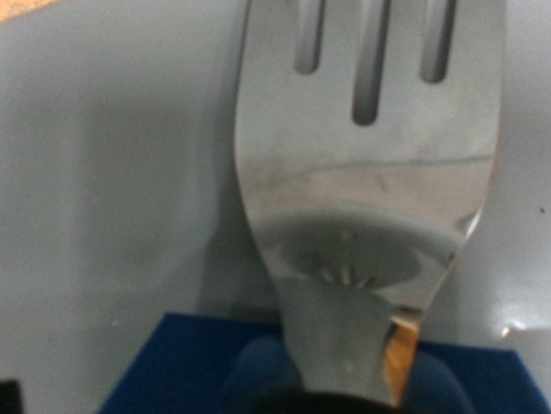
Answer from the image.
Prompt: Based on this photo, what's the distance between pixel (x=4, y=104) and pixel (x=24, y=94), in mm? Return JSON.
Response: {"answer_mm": 4}

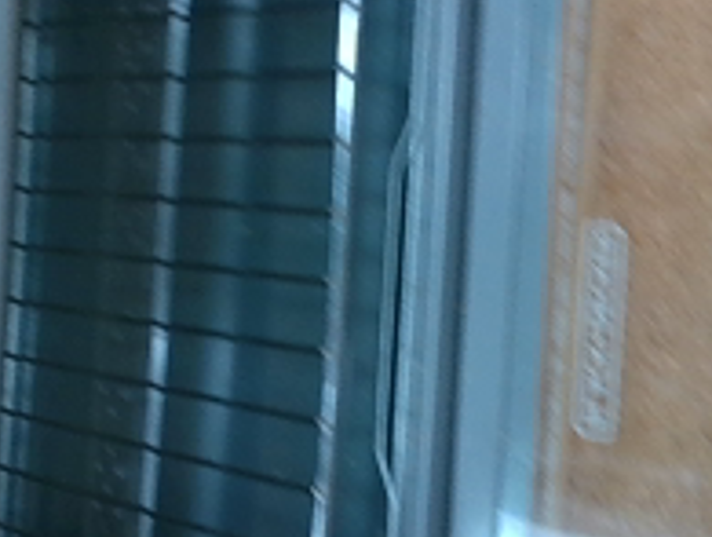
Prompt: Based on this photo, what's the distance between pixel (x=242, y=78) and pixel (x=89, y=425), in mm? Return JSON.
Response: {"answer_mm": 146}

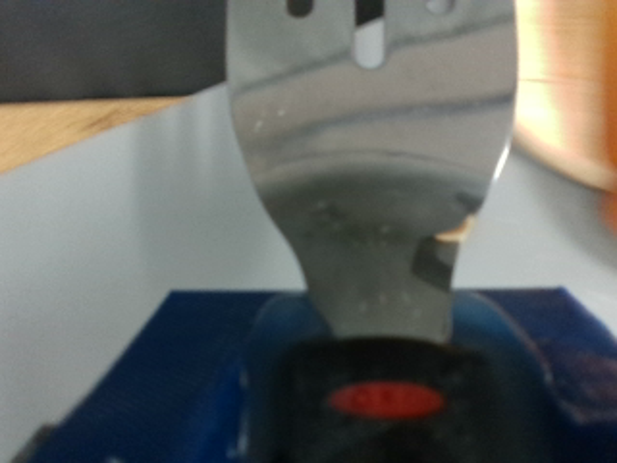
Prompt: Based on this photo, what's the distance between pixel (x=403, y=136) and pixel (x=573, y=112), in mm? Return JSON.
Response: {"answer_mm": 108}

